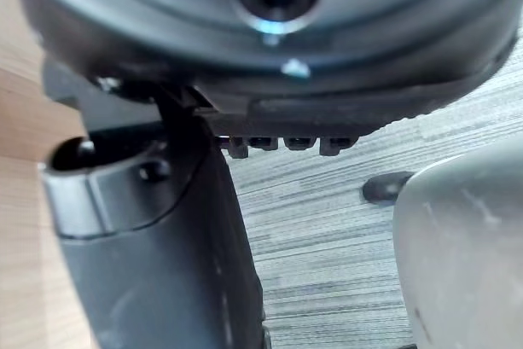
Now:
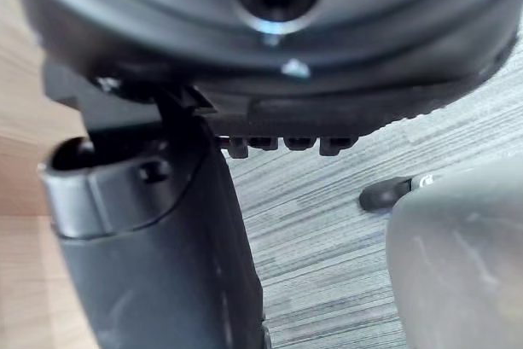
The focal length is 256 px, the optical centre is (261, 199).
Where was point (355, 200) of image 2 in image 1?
[358, 190]
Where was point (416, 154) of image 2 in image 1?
[427, 150]
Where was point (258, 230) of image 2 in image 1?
[257, 206]
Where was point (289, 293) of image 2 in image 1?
[280, 271]
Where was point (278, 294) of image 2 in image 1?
[269, 270]
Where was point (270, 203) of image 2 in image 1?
[273, 181]
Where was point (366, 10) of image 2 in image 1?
on the gripper
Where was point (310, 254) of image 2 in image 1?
[305, 236]
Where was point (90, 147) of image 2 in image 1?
on the gripper
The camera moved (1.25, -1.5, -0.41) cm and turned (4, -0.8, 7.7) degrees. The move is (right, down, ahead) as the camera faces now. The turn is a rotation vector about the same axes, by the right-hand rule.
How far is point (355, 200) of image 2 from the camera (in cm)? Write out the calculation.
Match in image 1: (358, 190)
Lens distortion: small
With the camera's turn undone = (358, 190) rotated by (-4, 0.8, -7.7) degrees = (361, 195)
Parallax in x = 361 - 355 = 6 px, too small to triangulate
Estimated depth ≈ 58.7 cm
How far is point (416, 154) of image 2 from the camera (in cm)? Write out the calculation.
Match in image 1: (427, 150)
Lens distortion: small
With the camera's turn undone = (427, 150) rotated by (-4, 0.8, -7.7) degrees = (423, 146)
Parallax in y = 146 - 154 = -8 px, too small to triangulate
Estimated depth ≈ 54.6 cm
